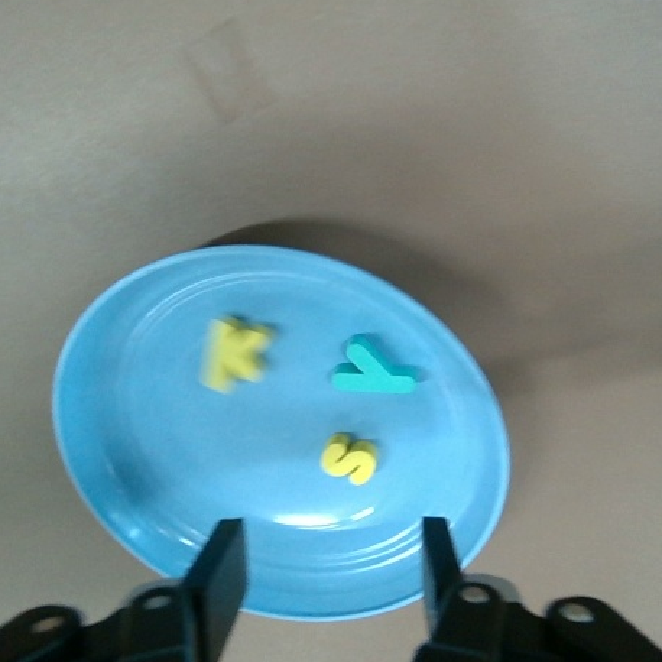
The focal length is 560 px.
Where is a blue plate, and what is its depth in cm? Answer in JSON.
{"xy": [169, 454], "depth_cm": 26.7}
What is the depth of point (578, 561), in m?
0.278
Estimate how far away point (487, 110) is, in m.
0.192
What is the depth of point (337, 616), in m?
0.278
